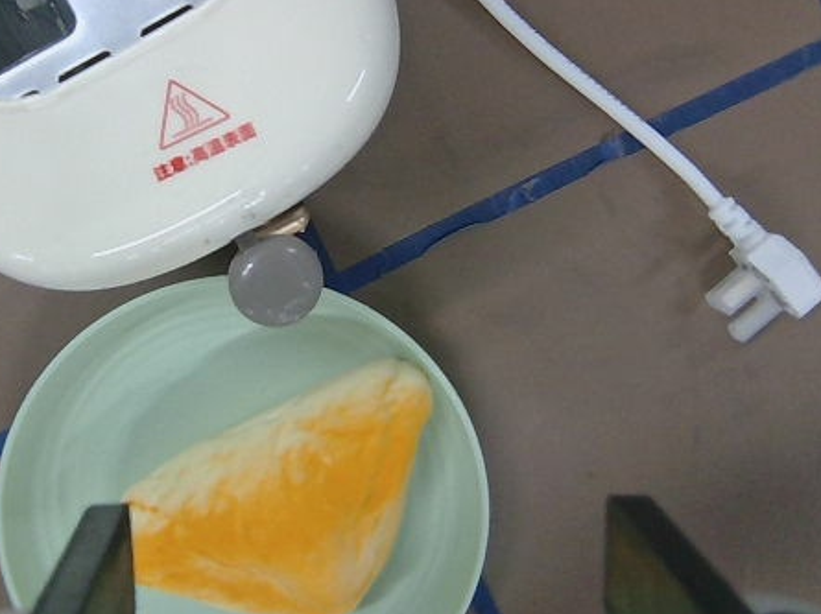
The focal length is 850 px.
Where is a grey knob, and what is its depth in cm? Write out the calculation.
Location: (273, 279)
Endpoints: (229, 285), (321, 276)
Apparent span = sqrt((321 - 229)**2 + (285 - 276)**2) = 92 px
True span ~ 2.4 cm
Depth = focal length * true span / apparent span = 850 * 2.4 / 92 = 22.2 cm
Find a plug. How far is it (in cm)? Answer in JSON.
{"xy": [762, 294], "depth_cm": 35.1}
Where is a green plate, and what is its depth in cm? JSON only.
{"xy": [59, 421], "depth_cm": 35.1}
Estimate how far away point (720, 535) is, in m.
0.371
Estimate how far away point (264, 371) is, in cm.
35.7
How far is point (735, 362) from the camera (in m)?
0.364
